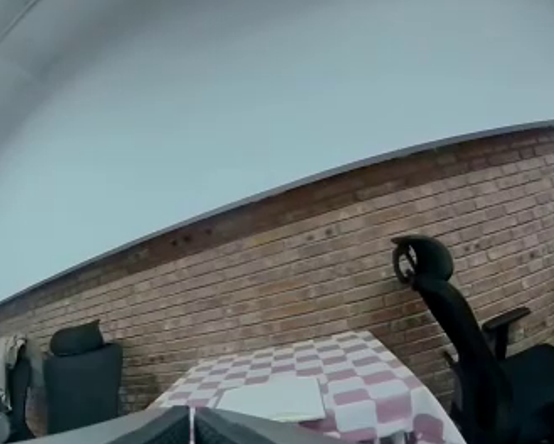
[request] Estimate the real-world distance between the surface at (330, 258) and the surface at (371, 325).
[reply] Best guess: 0.344 m.
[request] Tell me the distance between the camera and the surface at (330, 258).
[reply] It's 1.156 m away.
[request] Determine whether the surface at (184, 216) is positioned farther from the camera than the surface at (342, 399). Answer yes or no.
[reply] Yes
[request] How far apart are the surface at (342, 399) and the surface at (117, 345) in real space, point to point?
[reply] Estimated: 1.038 m.
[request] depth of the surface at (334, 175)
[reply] The depth is 1.217 m.
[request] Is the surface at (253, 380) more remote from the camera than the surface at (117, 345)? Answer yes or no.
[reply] No
